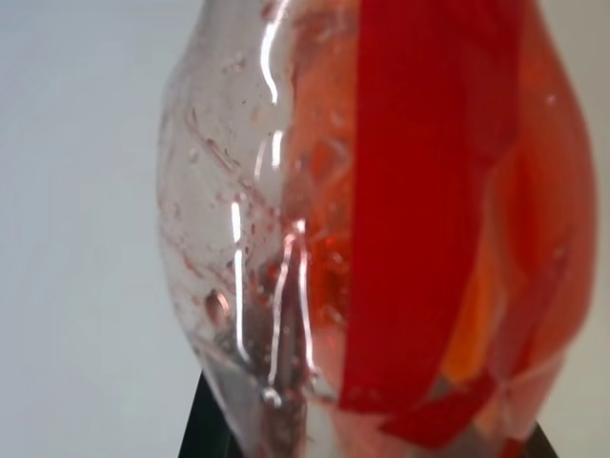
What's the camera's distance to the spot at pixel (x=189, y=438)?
Around 7.7 cm
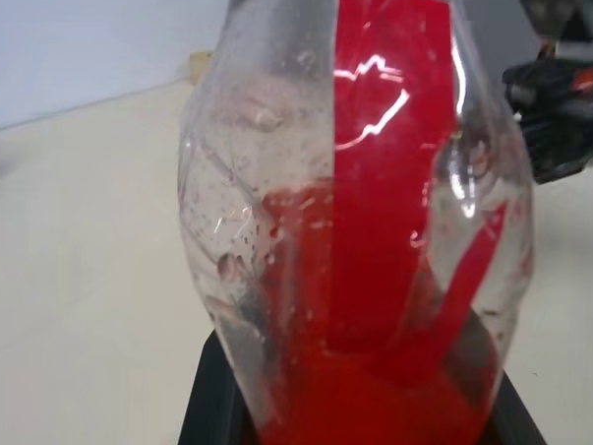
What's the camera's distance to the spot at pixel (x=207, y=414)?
Around 6.1 cm
